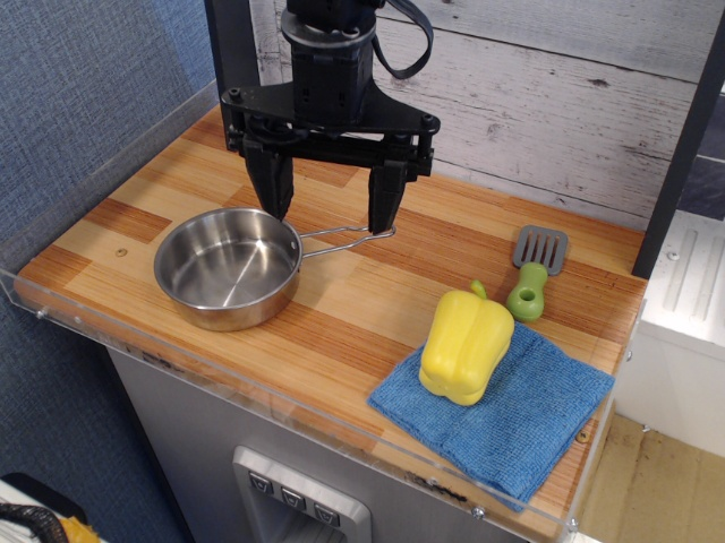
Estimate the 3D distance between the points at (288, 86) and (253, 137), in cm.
3.0
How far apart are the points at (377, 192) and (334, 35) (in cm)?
8.2
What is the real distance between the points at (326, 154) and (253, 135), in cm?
3.6
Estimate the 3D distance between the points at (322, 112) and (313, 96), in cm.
0.9
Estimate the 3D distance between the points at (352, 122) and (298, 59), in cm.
3.7
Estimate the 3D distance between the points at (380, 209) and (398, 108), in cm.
5.0
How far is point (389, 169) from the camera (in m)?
0.32
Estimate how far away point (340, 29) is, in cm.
27.4
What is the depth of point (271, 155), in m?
0.33
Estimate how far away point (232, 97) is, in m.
0.32
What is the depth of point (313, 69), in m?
0.29
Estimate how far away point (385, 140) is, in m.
0.33
